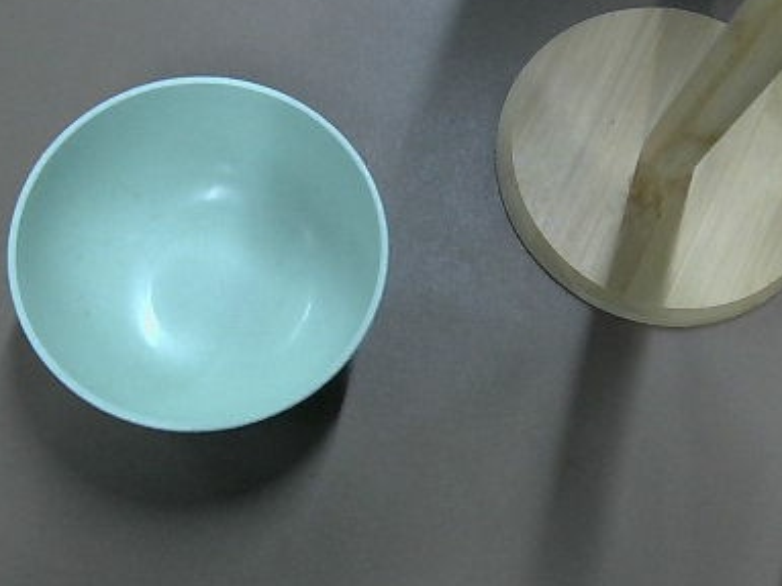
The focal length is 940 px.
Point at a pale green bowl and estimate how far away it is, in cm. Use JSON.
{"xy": [199, 237], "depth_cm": 38.7}
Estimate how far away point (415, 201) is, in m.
0.410
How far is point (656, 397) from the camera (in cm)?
39.6
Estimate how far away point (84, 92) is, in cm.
41.0
